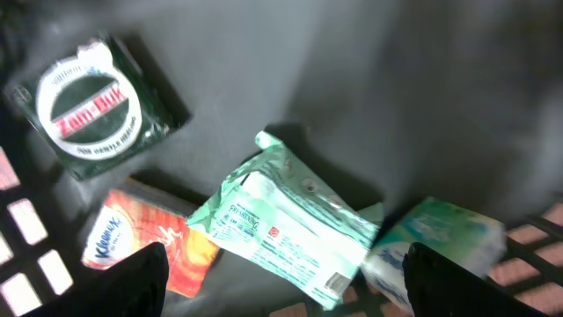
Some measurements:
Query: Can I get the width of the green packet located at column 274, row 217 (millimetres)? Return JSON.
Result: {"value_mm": 64}
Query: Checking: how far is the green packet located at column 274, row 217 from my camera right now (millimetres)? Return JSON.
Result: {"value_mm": 163}
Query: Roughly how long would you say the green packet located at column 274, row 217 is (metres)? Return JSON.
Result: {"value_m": 0.098}
